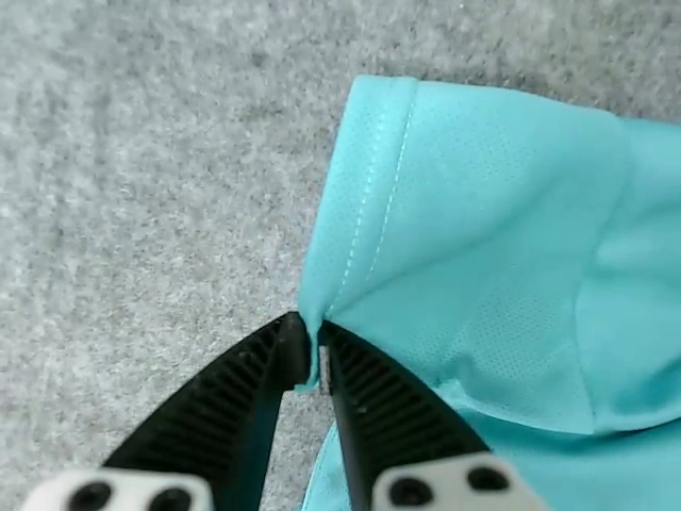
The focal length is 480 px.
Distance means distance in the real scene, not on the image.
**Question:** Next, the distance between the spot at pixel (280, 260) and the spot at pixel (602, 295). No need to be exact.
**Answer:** Roughly 4 inches.

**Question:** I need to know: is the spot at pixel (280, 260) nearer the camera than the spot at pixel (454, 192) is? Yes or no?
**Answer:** No.

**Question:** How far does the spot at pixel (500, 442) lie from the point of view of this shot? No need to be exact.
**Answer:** Roughly 6 inches.

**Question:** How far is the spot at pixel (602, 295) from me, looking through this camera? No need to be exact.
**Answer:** Roughly 6 inches.

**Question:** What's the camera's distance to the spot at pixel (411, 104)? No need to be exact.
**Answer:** Roughly 5 inches.

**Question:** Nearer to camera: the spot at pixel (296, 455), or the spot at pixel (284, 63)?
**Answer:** The spot at pixel (284, 63).

